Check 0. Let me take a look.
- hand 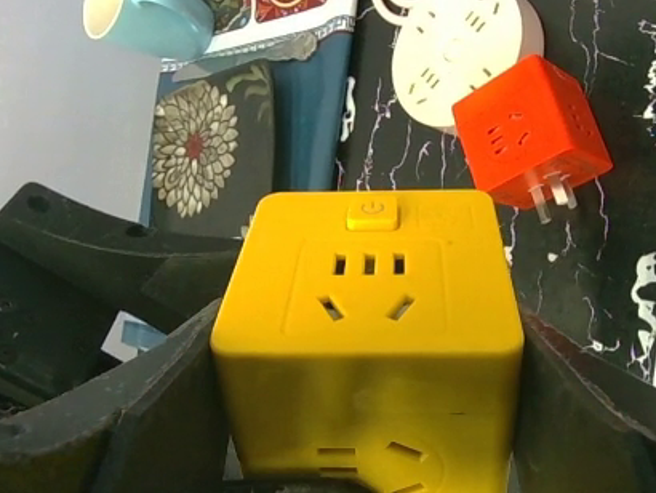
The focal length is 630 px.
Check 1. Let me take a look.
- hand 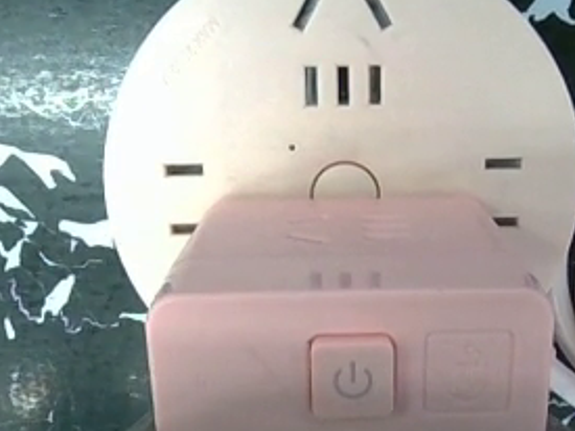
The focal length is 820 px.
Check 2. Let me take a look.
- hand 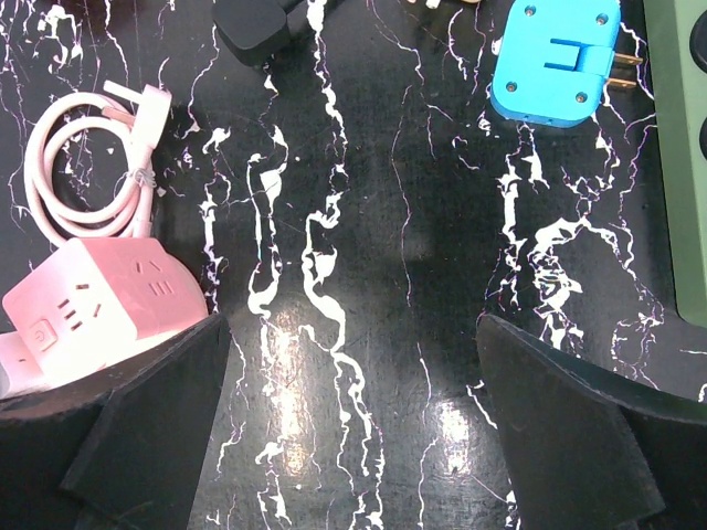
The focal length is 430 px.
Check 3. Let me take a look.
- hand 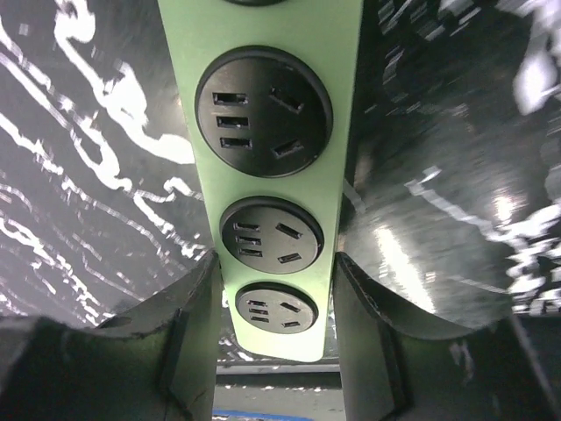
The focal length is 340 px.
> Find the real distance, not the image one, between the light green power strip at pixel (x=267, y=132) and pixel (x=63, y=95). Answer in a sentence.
The straight-line distance between the light green power strip at pixel (x=267, y=132) and pixel (x=63, y=95) is 10.7 cm.
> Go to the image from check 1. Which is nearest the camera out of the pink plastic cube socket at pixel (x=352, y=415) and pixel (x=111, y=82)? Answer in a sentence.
Measured from the camera, the closer of the pink plastic cube socket at pixel (x=352, y=415) and pixel (x=111, y=82) is the pink plastic cube socket at pixel (x=352, y=415).
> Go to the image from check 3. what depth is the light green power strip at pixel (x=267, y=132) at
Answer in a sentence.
From where the picture was taken, the light green power strip at pixel (x=267, y=132) is about 9.2 cm away.
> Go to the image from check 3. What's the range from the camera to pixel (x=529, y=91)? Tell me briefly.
The camera sees pixel (x=529, y=91) at a depth of 9.7 cm.
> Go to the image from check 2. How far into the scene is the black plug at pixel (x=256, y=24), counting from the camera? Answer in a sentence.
The black plug at pixel (x=256, y=24) is at a depth of 23.4 cm.
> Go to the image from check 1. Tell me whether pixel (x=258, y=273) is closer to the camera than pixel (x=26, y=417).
Yes.
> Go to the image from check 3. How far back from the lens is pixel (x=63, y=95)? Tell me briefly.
The picture puts pixel (x=63, y=95) at a depth of 14.4 cm.
